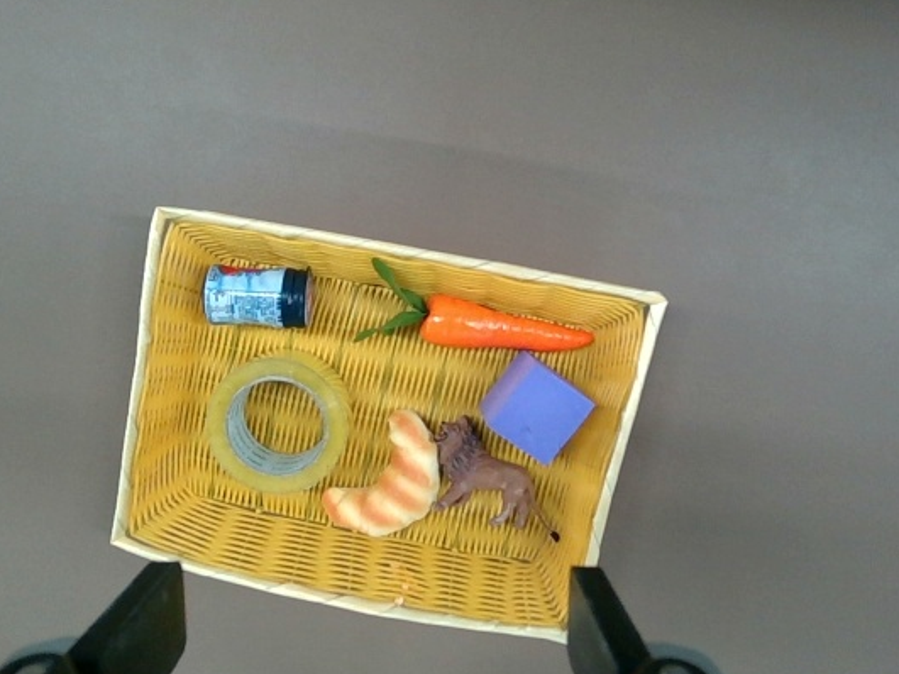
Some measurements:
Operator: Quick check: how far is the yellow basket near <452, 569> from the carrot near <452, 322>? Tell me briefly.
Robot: About 21.3 centimetres.
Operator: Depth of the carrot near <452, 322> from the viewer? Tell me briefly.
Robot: Around 51.6 centimetres.
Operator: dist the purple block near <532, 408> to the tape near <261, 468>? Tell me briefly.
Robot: approx 22.4 centimetres
